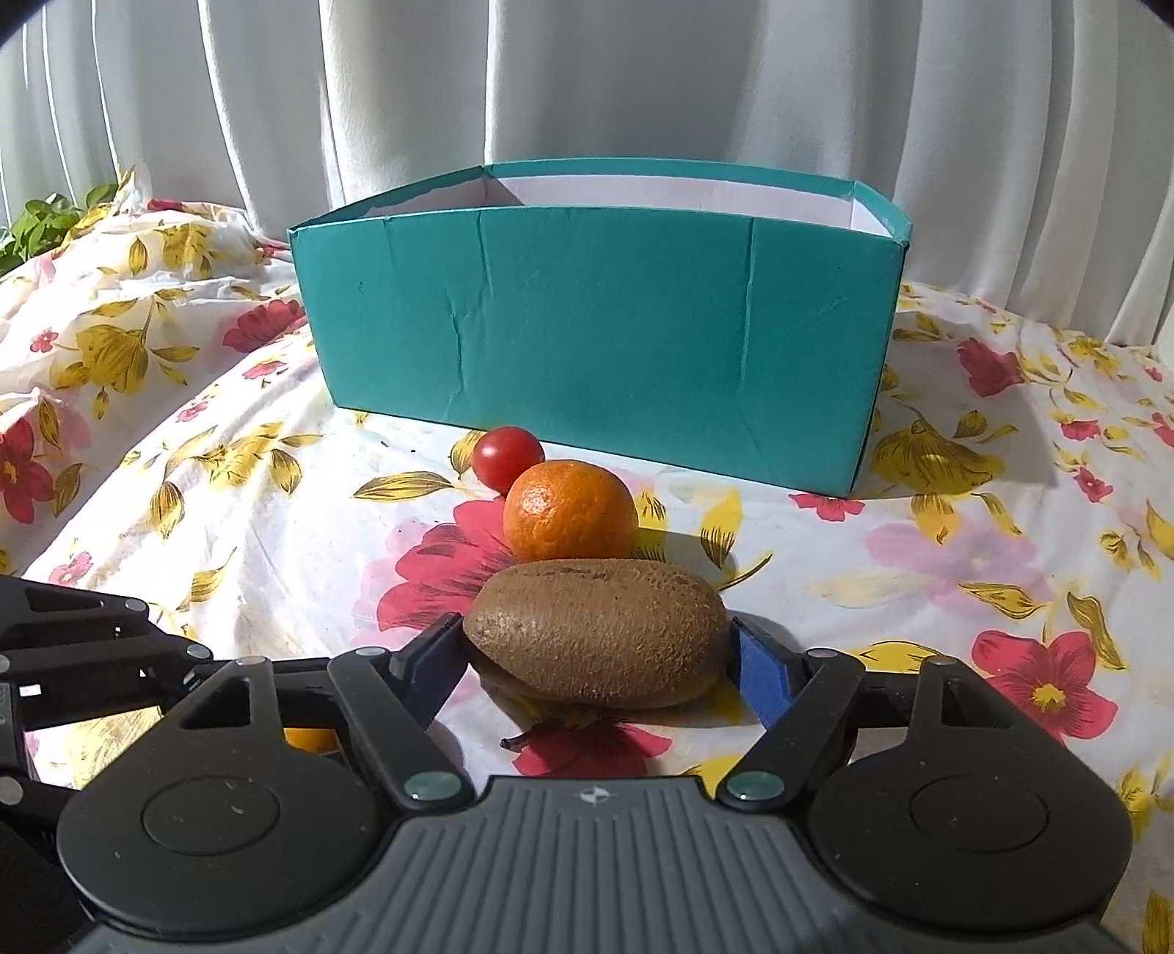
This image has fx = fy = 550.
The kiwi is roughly 1.4 in across.
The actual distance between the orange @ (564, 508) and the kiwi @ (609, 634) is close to 2.1 in.
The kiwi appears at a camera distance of 4.6 in.
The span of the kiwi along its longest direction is 2.4 in.
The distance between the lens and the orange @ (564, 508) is 6.4 in.
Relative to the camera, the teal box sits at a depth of 7.2 in.
